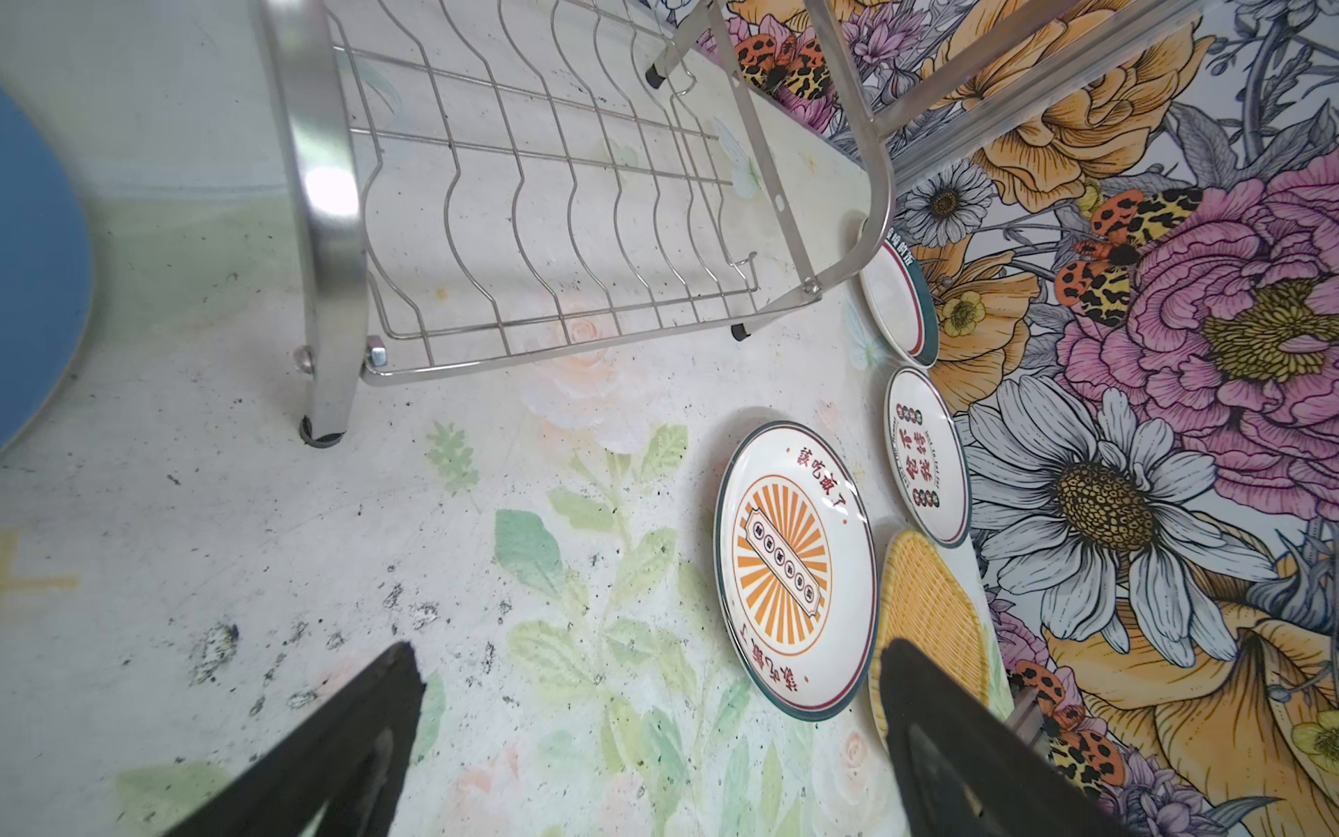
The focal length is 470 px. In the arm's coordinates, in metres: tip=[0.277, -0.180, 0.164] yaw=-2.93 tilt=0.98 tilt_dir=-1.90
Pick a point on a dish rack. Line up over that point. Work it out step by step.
Dish rack: at (509, 169)
Where the gripper would land: (443, 615)
Offset right in the picture ≈ 0.007 m
Offset up in the picture ≈ 0.246 m
Picture right, in the arm's axes = (cos(yaw), sin(yaw)) = (cos(-2.93), sin(-2.93)) = (-0.978, -0.210)
Picture up, in the arm's axes = (-sin(yaw), cos(yaw)) = (0.210, -0.978)
Move = offset right · picture right + offset up · picture up = 0.007 · (-0.978, -0.210) + 0.246 · (0.210, -0.978) = (0.045, -0.242) m
Goal = tip + move = (0.277, -0.180) + (0.045, -0.242) = (0.322, -0.422) m
Distance to move = √(0.045² + (-0.242)²) = 0.246 m
Lined up before the move (within 0.02 m)? 0.246 ≥ 0.02, so no
